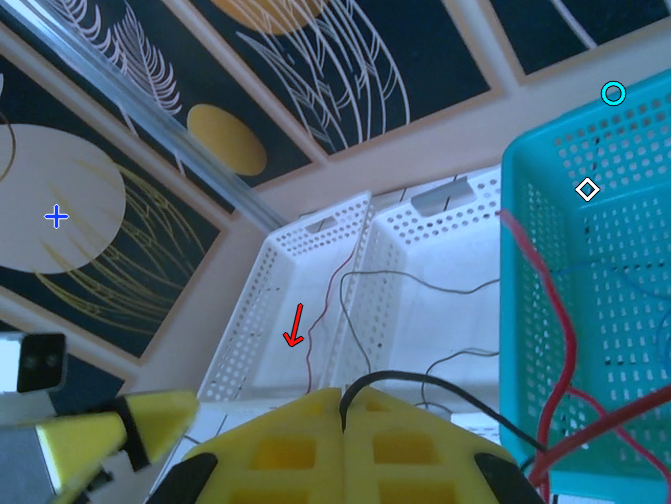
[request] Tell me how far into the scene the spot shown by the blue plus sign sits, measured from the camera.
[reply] About 0.697 m
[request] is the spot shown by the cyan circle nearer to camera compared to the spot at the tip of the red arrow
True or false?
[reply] True
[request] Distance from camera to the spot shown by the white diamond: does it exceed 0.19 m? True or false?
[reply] True
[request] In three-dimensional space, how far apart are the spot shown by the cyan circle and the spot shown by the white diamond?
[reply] About 0.100 m
